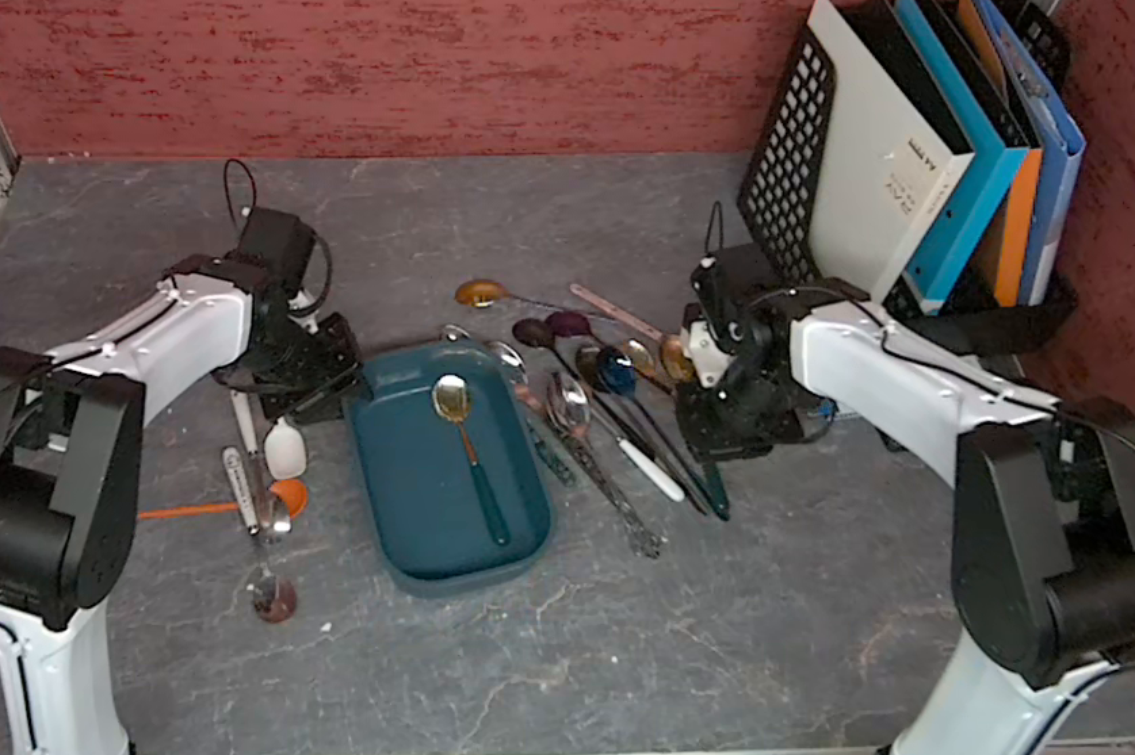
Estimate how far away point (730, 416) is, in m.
0.82
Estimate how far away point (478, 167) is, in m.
1.24
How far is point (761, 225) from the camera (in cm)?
114.2
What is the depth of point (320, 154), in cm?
126.6
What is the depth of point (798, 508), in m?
0.95
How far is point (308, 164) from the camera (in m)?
1.25
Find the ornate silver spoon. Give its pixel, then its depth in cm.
(568, 398), 98.4 cm
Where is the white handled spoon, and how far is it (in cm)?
(626, 447), 97.3 cm
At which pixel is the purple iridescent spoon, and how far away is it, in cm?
(542, 333), 106.9 cm
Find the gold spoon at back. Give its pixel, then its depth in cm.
(486, 292), 111.3 cm
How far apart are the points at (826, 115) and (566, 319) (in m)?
0.34
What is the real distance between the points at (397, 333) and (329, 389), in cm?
21.6
